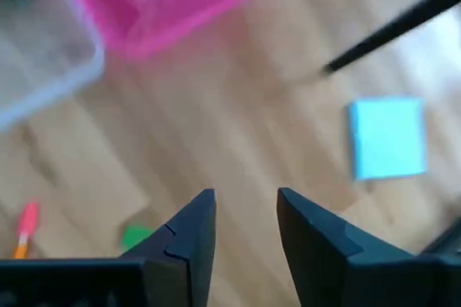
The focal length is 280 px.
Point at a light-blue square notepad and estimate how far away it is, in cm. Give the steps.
Position in the image: (386, 120)
Edges: (384, 98), (391, 177)
Apparent size = sqrt((391 - 384)^2 + (177 - 98)^2) = 79 px
Physical size: about 8.0 cm
Distance from the camera = focal length * physical size / apparent size = 280 * 8.0 / 79 = 28.4 cm
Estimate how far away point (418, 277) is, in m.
0.040
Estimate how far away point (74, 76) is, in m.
0.230
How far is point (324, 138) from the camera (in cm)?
27.7
